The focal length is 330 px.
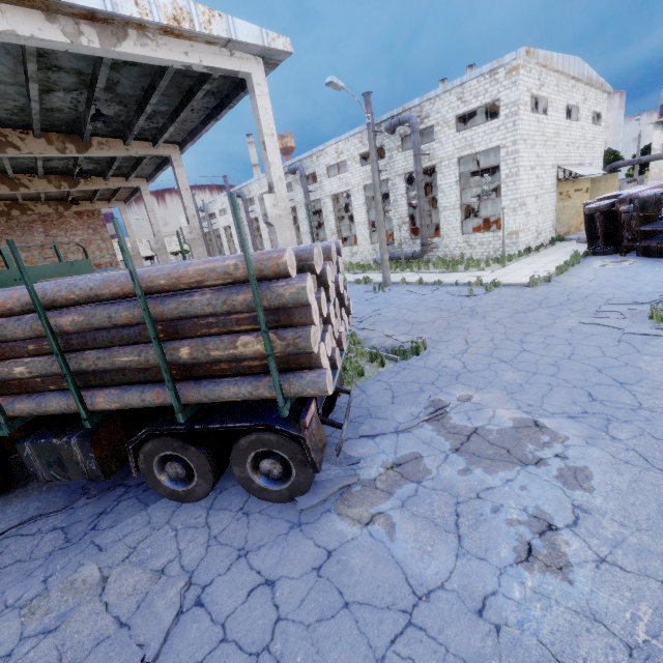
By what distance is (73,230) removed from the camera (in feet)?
73.0

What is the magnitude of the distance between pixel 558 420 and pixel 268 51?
1013 cm

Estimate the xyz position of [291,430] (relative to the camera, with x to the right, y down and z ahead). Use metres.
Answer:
(-0.54, 1.34, 4.50)

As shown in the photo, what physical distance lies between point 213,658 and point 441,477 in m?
3.43

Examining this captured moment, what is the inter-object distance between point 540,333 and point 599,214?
1318cm

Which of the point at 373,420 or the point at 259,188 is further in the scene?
the point at 259,188

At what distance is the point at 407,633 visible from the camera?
3160mm

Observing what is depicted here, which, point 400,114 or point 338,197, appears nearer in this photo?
point 400,114

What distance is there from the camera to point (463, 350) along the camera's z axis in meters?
9.12

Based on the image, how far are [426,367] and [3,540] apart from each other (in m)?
8.60

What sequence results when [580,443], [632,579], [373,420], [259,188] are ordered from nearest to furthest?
[632,579], [580,443], [373,420], [259,188]

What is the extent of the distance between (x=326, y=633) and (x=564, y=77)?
32.4 meters

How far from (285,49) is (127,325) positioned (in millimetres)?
7901

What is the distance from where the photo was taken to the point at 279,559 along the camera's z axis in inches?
161

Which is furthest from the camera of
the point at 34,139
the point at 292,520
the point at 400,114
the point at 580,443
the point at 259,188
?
the point at 259,188

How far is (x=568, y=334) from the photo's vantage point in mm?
9039

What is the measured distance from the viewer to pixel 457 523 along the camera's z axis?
13.7ft

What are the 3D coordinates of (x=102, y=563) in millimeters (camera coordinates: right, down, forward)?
(-3101, 3129, 4480)

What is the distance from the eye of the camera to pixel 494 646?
2.96 m

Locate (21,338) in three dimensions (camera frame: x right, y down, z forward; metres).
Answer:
(-4.19, 0.09, 4.48)

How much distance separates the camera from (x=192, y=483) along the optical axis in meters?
5.14

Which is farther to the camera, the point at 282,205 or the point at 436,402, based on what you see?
the point at 282,205

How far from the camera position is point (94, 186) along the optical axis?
1658 centimetres
